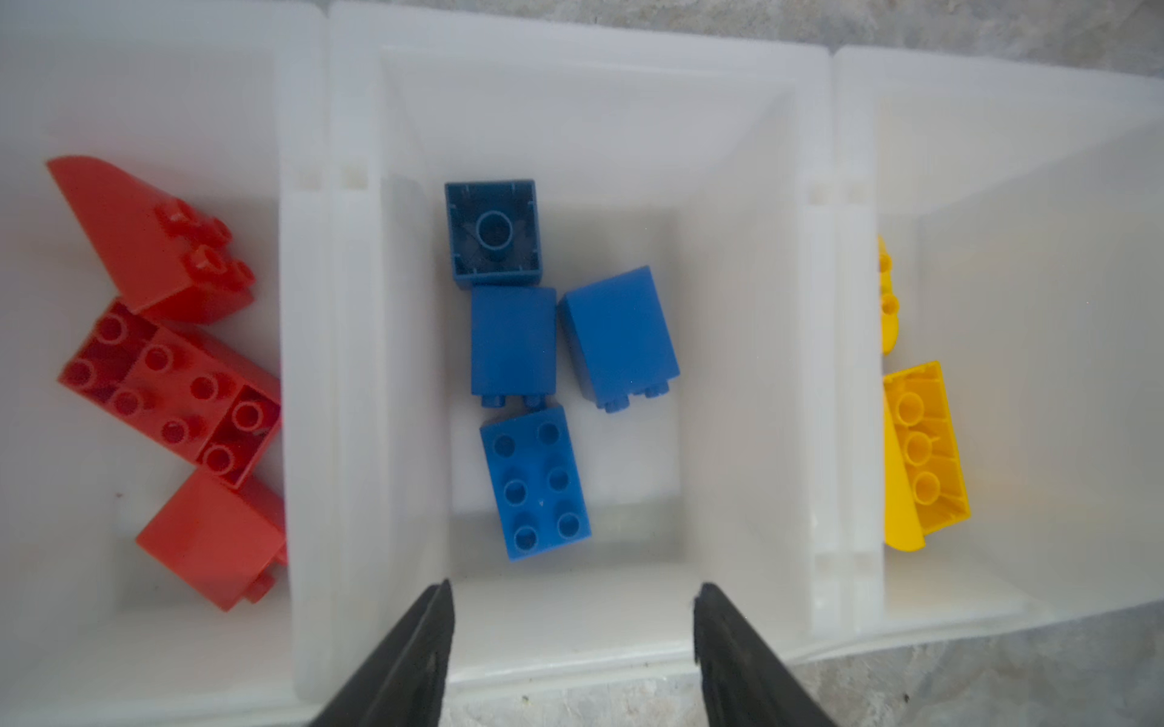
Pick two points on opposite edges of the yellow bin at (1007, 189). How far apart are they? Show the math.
True span ≈ 16.8 cm
Edge pixels: (1000, 62), (1000, 575)
Span in pixels = 575 − 62 = 513 px
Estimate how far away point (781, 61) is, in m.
0.10
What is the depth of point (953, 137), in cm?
13.1
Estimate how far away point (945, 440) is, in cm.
17.1
